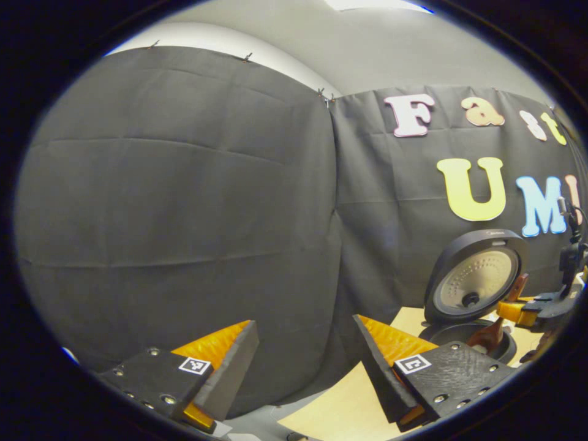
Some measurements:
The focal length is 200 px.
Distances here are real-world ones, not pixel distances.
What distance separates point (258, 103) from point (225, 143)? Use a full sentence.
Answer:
The Euclidean distance from point (258, 103) to point (225, 143) measures 309mm.
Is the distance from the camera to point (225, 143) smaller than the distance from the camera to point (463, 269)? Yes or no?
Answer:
No.
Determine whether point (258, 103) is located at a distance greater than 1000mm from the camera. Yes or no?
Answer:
No.
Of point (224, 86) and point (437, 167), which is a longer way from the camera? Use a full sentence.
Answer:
Checking point (224, 86) against point (437, 167), the farther from the camera turns out to be point (437, 167).
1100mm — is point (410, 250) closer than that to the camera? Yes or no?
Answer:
Yes.
